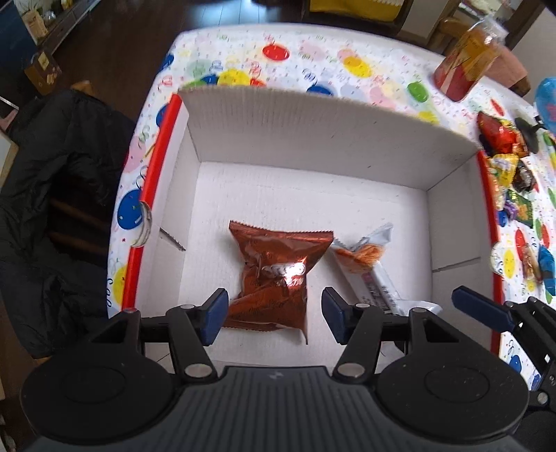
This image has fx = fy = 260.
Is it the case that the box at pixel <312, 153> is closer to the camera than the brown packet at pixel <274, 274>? Nope
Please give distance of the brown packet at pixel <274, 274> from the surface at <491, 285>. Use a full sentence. The 3D distance between the brown packet at pixel <274, 274> and the surface at <491, 285> comes to 0.189 meters.
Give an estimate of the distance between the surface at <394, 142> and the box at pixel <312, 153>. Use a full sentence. A straight line from the surface at <394, 142> to the box at pixel <312, 153> would be 0.081 meters long.
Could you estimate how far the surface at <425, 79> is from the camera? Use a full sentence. Looking through the camera, the surface at <425, 79> is about 0.349 meters away.
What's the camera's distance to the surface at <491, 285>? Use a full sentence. From where the picture was taken, the surface at <491, 285> is about 0.160 meters away.
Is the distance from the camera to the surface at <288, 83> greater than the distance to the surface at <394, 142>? Yep
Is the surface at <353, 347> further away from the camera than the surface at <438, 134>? Nope
